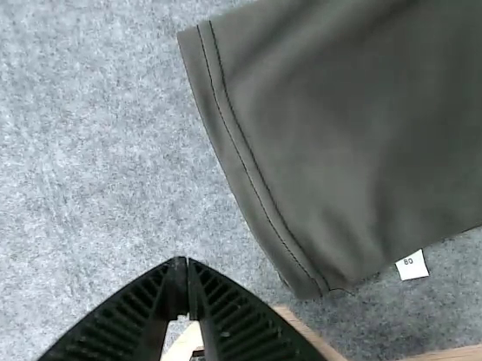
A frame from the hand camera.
how wide would u say the small white tag is
Report lengths in metres. Return JSON.

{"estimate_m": 0.015}

